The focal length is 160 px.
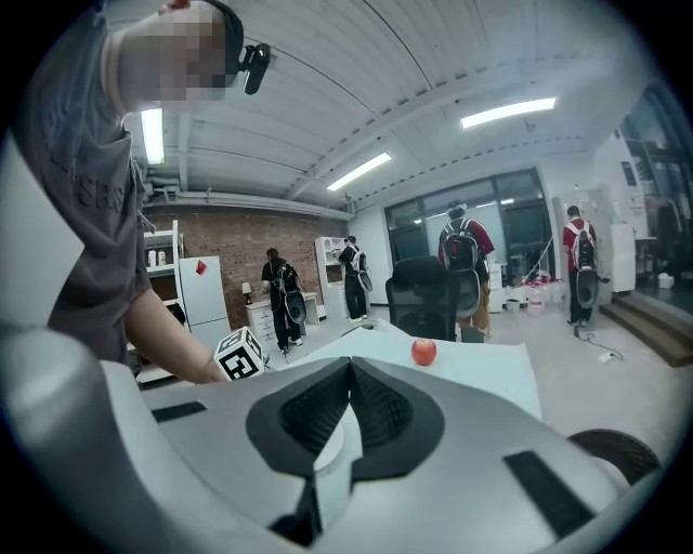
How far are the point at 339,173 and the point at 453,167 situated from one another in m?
2.31

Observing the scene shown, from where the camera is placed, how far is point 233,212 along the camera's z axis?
98.05 inches

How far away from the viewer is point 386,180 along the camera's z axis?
10.598 ft

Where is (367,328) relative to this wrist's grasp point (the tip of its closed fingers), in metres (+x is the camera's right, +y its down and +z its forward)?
(0.108, 0.242, 0.817)

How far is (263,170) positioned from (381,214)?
9.316 feet

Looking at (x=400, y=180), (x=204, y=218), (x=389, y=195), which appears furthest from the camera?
(x=389, y=195)

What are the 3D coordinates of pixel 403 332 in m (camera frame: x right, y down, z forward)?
(0.343, 0.356, 1.003)

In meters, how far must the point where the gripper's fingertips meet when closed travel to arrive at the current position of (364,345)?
0.59

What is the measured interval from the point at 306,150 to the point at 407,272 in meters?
2.32

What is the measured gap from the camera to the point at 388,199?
3751 mm

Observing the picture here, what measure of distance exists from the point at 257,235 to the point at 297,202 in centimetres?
102.6

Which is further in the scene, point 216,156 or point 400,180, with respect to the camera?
point 400,180

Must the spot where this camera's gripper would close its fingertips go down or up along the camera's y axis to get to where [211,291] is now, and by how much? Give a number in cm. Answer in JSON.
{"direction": "down", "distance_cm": 12.9}

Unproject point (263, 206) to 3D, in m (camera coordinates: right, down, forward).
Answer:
(-1.607, -1.332, 2.688)

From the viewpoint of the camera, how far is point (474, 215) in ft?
9.20

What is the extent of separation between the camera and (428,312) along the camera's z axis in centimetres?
99.0

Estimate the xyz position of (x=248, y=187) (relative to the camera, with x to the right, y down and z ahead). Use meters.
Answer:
(-1.947, -1.727, 2.605)

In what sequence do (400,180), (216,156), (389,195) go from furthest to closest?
(389,195) > (400,180) > (216,156)

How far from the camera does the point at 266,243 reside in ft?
9.74

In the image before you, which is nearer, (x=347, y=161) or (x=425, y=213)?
(x=347, y=161)

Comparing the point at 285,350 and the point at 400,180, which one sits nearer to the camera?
the point at 285,350

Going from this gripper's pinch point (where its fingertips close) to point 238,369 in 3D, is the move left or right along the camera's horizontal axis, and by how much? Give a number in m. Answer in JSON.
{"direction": "left", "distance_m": 0.178}

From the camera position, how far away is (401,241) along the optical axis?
13.181ft

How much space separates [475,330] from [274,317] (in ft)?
7.76

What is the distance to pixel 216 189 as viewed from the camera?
2.32 m

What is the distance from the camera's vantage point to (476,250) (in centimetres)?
127.3

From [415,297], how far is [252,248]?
2.91m
